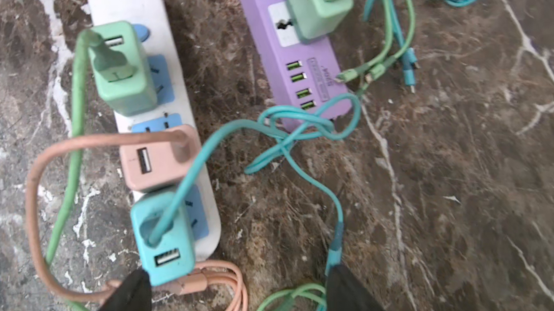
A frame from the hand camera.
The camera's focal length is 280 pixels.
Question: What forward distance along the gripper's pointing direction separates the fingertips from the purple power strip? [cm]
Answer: 15.5 cm.

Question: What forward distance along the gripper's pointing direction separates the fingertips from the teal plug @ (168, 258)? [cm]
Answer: 3.7 cm.

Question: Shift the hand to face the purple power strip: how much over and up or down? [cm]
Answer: Right: 5.4 cm, up: 2.6 cm.

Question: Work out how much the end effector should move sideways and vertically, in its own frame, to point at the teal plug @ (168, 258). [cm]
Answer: Left: 3.5 cm, down: 3.5 cm.

